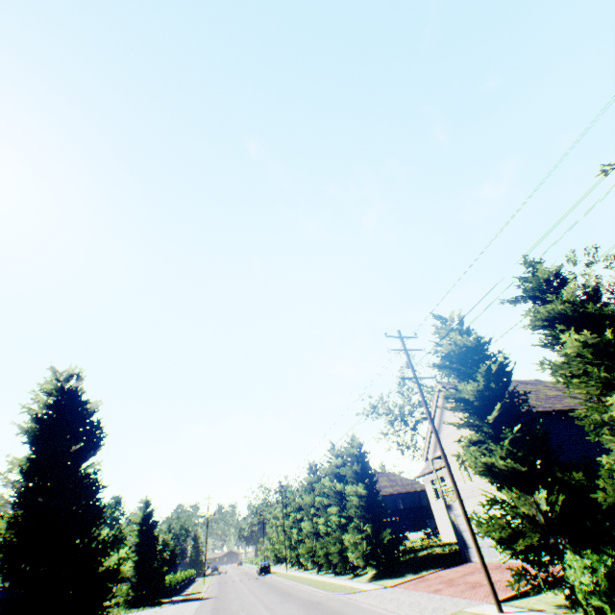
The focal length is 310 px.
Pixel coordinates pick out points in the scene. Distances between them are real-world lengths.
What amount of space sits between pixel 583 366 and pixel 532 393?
1535 centimetres

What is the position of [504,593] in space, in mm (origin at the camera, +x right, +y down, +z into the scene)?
(8557, 12449, 13391)

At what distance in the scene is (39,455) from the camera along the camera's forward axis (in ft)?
54.6

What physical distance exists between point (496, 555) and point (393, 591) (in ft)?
22.9

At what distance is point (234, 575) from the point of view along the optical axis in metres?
60.2

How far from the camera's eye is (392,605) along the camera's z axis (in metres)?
14.6

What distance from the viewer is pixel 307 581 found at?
2900cm

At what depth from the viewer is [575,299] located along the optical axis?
1055cm

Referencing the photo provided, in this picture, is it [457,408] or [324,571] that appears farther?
[324,571]

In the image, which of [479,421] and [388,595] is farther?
[388,595]

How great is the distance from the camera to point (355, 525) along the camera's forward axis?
2547cm

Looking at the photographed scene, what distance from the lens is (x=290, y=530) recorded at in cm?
5138

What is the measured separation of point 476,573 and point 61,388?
27.8 m

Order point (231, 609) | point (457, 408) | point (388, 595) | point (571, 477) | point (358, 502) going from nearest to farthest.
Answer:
point (571, 477) → point (457, 408) → point (388, 595) → point (231, 609) → point (358, 502)

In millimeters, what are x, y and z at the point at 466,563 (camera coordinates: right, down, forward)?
(10885, 17528, 21047)

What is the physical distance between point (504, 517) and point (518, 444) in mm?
2933

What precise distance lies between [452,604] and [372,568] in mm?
15208

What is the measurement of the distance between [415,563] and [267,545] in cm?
6297

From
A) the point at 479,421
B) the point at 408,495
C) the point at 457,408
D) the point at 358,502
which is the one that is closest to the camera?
the point at 479,421

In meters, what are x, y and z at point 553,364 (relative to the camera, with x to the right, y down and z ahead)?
(8.22, 1.91, 10.29)

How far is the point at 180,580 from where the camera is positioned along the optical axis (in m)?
42.4

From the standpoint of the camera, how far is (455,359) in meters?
15.6

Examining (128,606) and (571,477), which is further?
(128,606)
